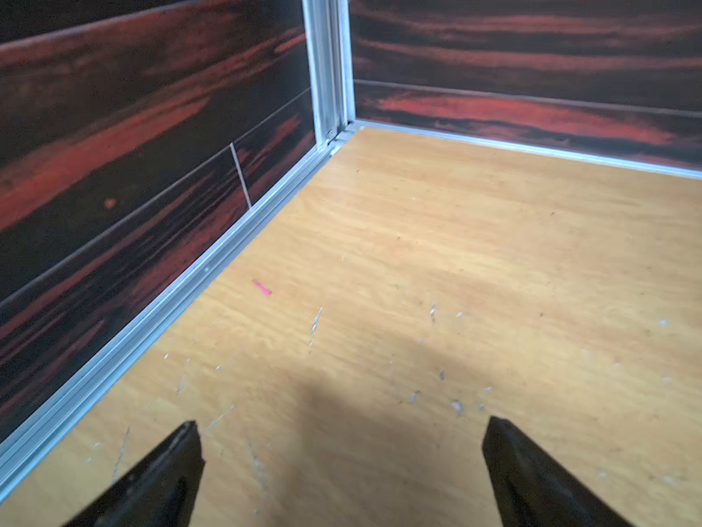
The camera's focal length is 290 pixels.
distance from camera to point x=127, y=70?
a) 3.9 inches
b) 8.4 inches
c) 5.8 inches

b) 8.4 inches

Tell me how far into the scene point x=106, y=506 sits, measured from the camera.
a) 2.4 inches
b) 0.7 inches
c) 1.6 inches
d) 1.0 inches

a) 2.4 inches

Checking: how far is point x=82, y=231 from point x=106, y=506?
a) 8.9 inches
b) 4.8 inches

a) 8.9 inches

How far is point x=83, y=185 from me, looking through this camera?
a) 27.8 inches
b) 8.1 inches
c) 51.3 inches
d) 15.0 inches

b) 8.1 inches

Say the depth of point x=226, y=253.
a) 12.3 inches
b) 23.8 inches
c) 3.3 inches
d) 6.4 inches

a) 12.3 inches

What's the depth of point x=82, y=231 in this frame?
a) 17.9 inches
b) 8.4 inches

b) 8.4 inches

How far is point x=108, y=190 from where the picture was taken?
a) 5.6 inches
b) 8.8 inches

b) 8.8 inches

I'm wondering how far point x=83, y=185 is from point x=127, y=70.
a) 7.4 inches
b) 1.6 inches
c) 3.4 inches
d) 16.2 inches

c) 3.4 inches

